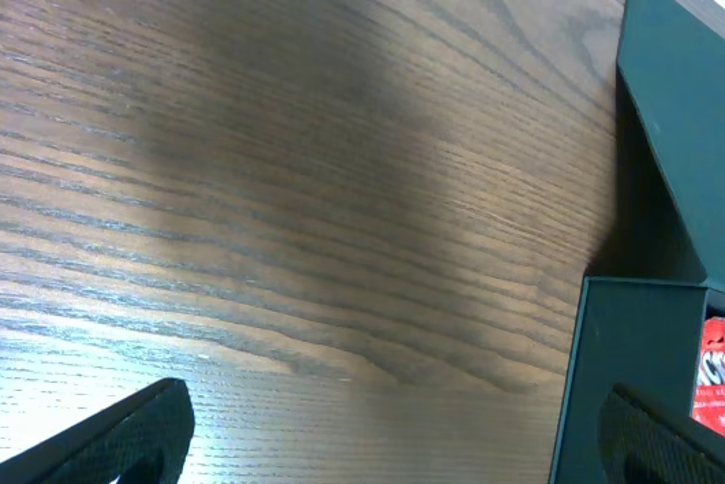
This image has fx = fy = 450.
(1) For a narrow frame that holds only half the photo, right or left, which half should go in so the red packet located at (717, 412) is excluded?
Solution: left
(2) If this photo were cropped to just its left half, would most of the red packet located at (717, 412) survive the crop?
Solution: no
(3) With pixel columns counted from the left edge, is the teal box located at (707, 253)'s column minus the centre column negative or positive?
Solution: positive
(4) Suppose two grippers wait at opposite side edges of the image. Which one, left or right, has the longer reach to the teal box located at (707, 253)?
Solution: left
